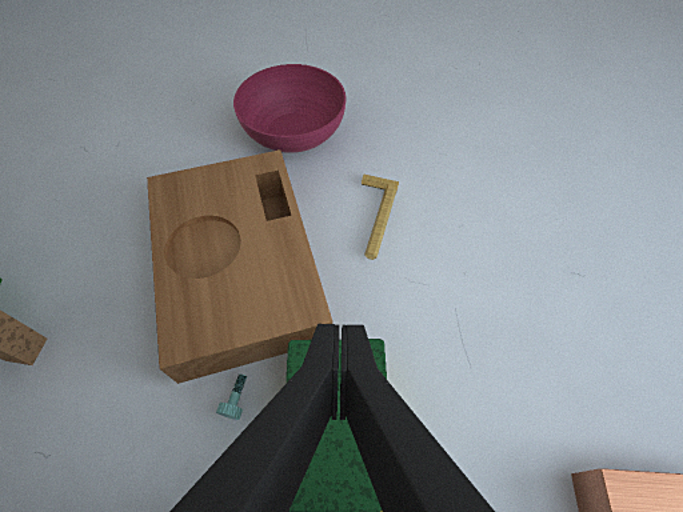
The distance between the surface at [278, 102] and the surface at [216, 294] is 213 mm.
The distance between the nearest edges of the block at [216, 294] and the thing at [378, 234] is 39 mm.
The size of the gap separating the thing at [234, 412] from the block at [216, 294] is 7 mm.
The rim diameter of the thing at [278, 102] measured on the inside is 91 mm.
